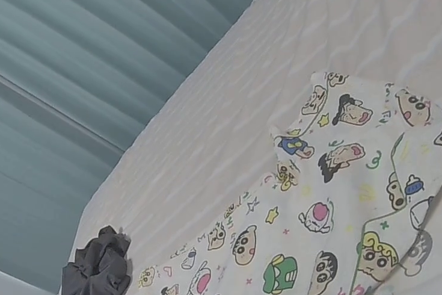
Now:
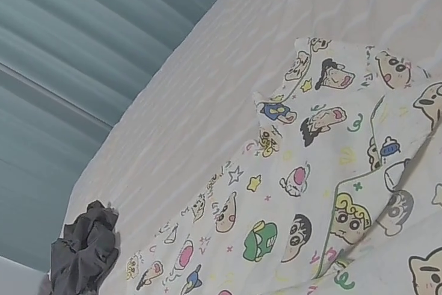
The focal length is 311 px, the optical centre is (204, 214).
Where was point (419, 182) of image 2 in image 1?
[438, 222]
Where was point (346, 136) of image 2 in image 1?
[365, 173]
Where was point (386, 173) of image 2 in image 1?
[411, 211]
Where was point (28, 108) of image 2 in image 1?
[41, 129]
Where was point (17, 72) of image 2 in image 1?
[31, 94]
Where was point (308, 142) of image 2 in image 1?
[328, 178]
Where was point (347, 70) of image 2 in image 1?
[365, 106]
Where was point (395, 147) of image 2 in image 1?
[419, 185]
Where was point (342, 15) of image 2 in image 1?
[358, 49]
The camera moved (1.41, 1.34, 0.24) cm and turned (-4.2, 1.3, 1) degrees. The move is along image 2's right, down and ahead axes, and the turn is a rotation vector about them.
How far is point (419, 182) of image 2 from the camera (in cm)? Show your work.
In image 1: (438, 222)
Lens distortion: too large to triangulate
Estimated depth ≈ 22.8 cm
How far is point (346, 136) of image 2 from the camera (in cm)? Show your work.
In image 1: (365, 173)
Lens distortion: too large to triangulate
Estimated depth ≈ 31.1 cm
